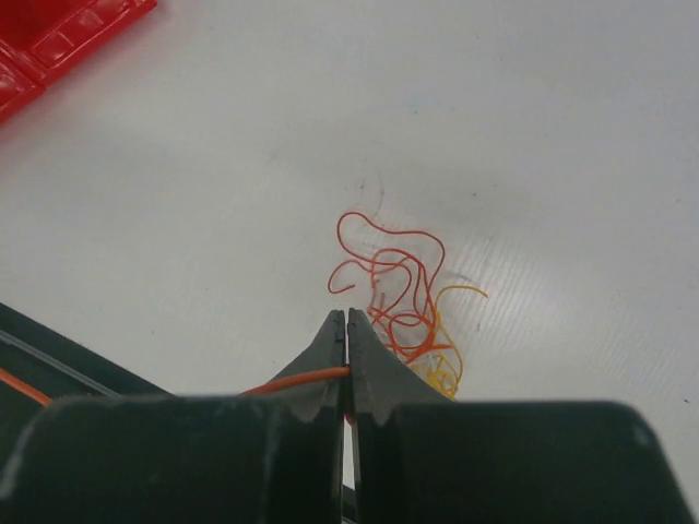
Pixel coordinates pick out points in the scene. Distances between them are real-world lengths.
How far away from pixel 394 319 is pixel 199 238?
7.04 inches

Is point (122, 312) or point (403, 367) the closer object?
point (403, 367)

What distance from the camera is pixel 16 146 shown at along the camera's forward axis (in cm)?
38.9

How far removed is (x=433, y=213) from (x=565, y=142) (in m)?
0.108

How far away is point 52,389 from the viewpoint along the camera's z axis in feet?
1.294

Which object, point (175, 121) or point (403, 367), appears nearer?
point (403, 367)

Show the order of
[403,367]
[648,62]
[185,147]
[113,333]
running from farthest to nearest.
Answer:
[113,333]
[185,147]
[648,62]
[403,367]

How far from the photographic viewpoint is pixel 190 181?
36.2 centimetres

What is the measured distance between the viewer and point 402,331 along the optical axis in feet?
1.110

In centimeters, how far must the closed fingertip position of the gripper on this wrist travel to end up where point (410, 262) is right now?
19.2

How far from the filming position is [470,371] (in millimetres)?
331

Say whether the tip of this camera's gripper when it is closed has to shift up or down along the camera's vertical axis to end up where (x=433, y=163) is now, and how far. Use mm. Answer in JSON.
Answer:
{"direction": "up", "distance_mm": 98}

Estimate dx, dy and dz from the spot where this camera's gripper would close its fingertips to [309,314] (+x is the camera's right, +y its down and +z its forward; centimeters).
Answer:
(-3.2, 2.1, 20.1)

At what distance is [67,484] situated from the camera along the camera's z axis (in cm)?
3.0

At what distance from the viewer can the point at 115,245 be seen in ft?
1.239

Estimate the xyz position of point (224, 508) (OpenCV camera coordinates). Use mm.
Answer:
(-9, 16, 29)

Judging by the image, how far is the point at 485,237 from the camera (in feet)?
1.062

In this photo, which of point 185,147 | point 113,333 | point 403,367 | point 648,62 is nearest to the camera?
point 403,367

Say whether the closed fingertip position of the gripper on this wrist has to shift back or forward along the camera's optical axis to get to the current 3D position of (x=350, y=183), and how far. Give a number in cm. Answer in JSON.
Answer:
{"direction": "forward", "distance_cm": 18.9}

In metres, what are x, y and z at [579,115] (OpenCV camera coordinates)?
(0.167, -0.112, 0.308)

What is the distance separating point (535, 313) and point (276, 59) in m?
0.286

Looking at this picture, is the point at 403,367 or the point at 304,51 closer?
the point at 403,367

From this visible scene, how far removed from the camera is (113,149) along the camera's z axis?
0.372 metres

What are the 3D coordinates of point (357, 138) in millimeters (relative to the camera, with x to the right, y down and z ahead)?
(5, -102, 336)

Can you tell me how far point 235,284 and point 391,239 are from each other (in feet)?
0.449

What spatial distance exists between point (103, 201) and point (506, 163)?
0.343 meters

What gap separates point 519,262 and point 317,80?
0.213 m
